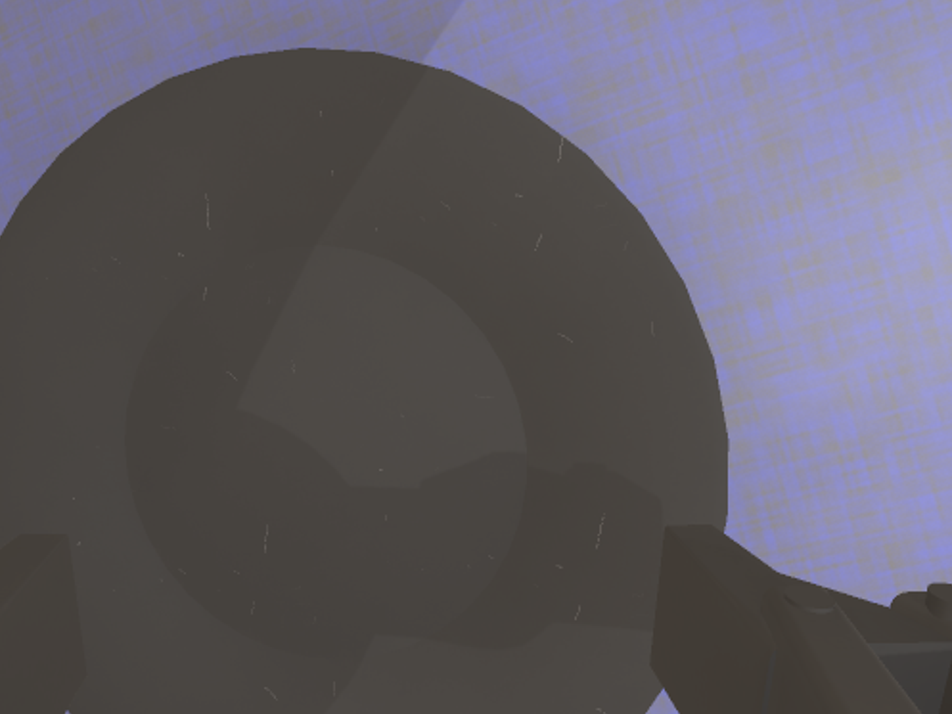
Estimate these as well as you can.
**Question:** How far ahead of your fingertips is the plate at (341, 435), counting only the way the gripper faces?
a: 7.1 centimetres
b: 10.4 centimetres
c: 4.8 centimetres
d: 3.3 centimetres
**Answer:** a

**Question:** fingers to the spot at (372, 261) how far
a: 8.4 centimetres
b: 6.0 centimetres
c: 4.3 centimetres
**Answer:** a

**Question:** From the camera, how far is the spot at (903, 320)?
a: 26.2 centimetres
b: 48.5 centimetres
c: 7.7 centimetres
d: 14.2 centimetres
**Answer:** d

**Question:** How far do I shift left or right to line up with the plate?
**Answer:** 0.6 centimetres to the left

**Question:** How far does the spot at (903, 320) sit to either side of the jaws?
a: 10.5 centimetres to the right
b: 10.5 centimetres to the left
**Answer:** a

**Question:** Based on the wrist camera image, which vertical direction must the end effector shift to point directly at the spot at (903, 320)?
a: up
b: down
**Answer:** a

